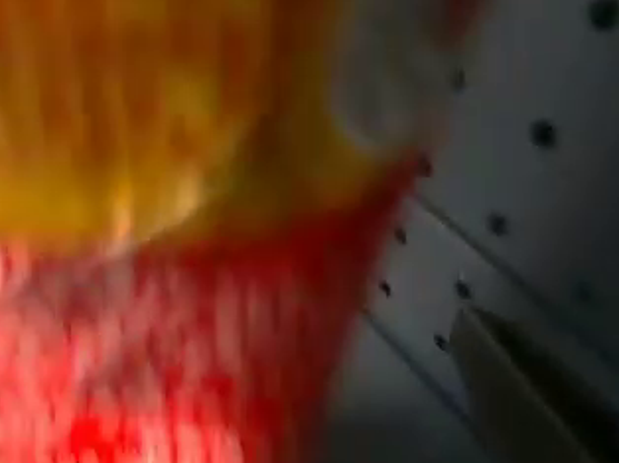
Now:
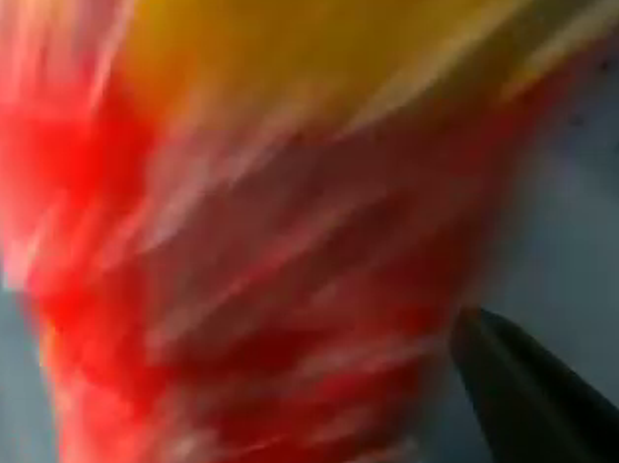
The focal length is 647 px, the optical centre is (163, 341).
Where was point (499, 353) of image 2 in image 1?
on the gripper
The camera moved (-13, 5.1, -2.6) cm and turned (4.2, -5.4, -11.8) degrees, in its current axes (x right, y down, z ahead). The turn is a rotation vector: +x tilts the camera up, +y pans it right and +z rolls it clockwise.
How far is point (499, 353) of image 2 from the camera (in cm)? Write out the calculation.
In image 1: it moves with the camera, so can't triangulate
Depth ≈ 10.2 cm
